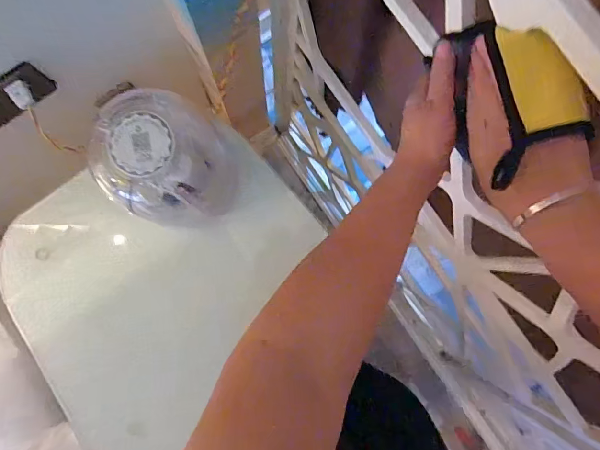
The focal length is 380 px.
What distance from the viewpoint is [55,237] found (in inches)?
26.30

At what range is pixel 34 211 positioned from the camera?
2.152 feet

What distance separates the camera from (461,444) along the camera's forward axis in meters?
1.189

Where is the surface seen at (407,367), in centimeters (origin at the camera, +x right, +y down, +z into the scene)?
(32.2, 43.3, 118.2)

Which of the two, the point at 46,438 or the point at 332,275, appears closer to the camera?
the point at 332,275

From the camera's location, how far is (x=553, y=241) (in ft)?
1.051

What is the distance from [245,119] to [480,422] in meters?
1.160

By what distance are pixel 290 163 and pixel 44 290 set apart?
2.581ft

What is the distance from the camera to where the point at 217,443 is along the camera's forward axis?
0.719 feet

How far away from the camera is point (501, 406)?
46.17 inches

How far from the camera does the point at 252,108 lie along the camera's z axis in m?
1.122

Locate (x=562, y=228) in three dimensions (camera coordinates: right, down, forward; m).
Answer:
(0.208, 0.003, 0.319)

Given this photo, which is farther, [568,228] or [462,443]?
[462,443]

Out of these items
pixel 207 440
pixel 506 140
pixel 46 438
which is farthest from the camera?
pixel 46 438

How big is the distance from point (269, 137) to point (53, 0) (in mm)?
629

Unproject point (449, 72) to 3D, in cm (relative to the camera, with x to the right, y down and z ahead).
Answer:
(13.6, -14.0, 35.9)

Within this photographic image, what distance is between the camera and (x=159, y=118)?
0.454 m

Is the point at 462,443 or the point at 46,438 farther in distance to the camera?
the point at 462,443

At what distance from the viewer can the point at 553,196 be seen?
1.052 feet

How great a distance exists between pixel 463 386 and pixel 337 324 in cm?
108.2

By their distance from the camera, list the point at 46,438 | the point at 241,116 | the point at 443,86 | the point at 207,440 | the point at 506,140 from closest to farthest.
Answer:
the point at 207,440 < the point at 506,140 < the point at 443,86 < the point at 46,438 < the point at 241,116

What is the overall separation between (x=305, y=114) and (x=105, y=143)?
1.864 ft

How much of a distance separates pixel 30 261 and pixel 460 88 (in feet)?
2.311
